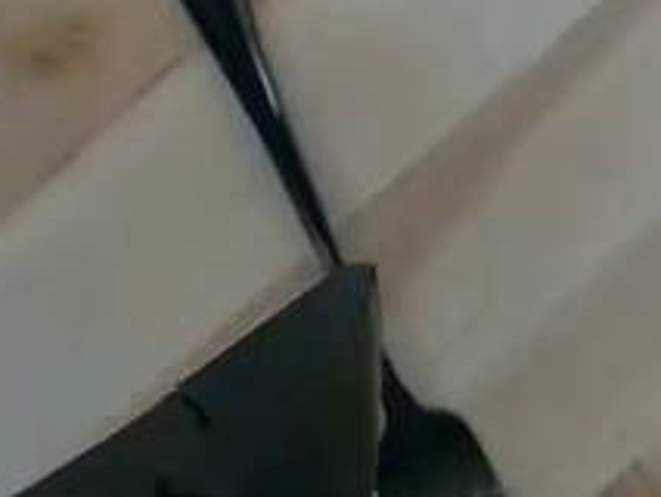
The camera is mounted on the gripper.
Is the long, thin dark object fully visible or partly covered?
It looks partly covered by the flat dark piece with a pointed corner.

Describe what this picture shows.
A blurry close-up shows a flat dark piece with a pointed corner in front of a long, shiny dark object, over a pale, wood-like surface.

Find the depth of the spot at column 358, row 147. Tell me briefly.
21.0 centimeters.

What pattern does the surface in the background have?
It has diagonal bands of pale cream and light brown, like wooden boards.

